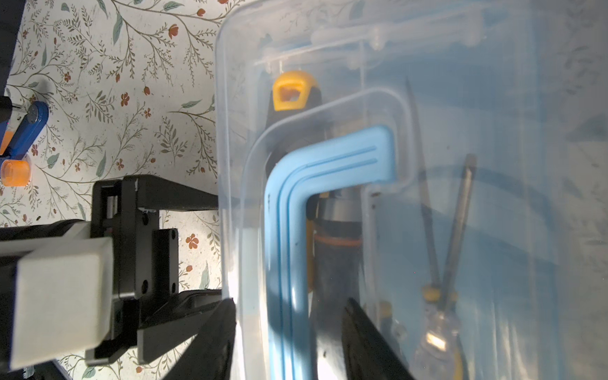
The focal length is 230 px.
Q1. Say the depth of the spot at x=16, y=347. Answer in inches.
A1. 2.5 inches.

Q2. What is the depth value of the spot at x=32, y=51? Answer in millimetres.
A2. 340 millimetres.

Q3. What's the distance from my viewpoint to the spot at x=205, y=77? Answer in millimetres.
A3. 250 millimetres.

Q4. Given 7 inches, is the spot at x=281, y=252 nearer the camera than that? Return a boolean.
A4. True

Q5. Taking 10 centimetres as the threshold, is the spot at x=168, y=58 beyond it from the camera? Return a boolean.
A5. True

